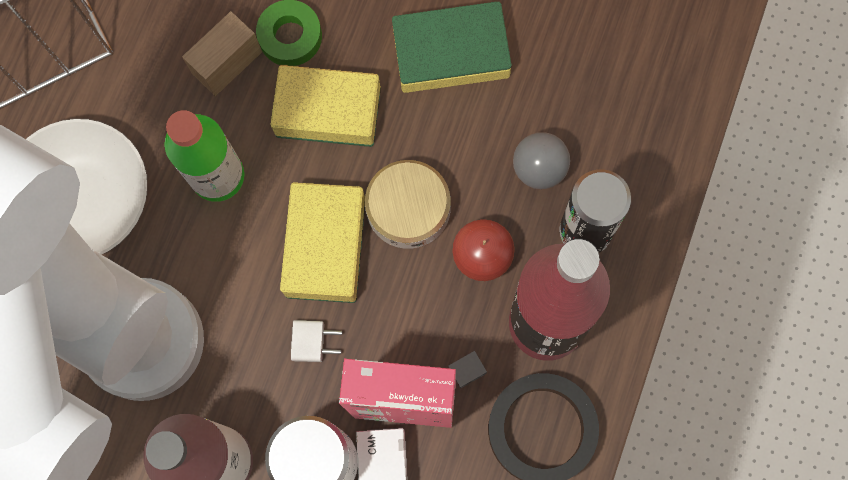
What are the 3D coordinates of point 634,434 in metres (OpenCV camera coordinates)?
(0.325, 0.300, 1.810)

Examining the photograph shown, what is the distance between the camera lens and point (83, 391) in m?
1.158

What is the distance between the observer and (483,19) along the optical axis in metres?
1.202

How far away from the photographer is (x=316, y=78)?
1186 millimetres

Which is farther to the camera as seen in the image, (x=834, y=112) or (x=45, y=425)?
(x=834, y=112)

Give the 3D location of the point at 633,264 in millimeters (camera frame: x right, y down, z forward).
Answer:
(210, 25, 1173)

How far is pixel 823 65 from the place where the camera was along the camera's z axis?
76.30 inches

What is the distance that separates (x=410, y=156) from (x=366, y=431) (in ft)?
0.943

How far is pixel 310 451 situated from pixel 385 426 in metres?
0.129

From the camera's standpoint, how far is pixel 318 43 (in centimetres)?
122.3

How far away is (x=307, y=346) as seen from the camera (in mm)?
1147

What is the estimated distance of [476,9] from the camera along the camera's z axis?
47.43 inches

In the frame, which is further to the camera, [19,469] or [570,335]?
[570,335]

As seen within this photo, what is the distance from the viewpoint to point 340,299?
1155mm

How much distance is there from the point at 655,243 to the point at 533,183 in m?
0.139

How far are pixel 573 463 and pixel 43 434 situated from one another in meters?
0.503

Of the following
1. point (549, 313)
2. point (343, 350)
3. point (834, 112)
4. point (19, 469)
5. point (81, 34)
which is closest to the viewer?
point (19, 469)
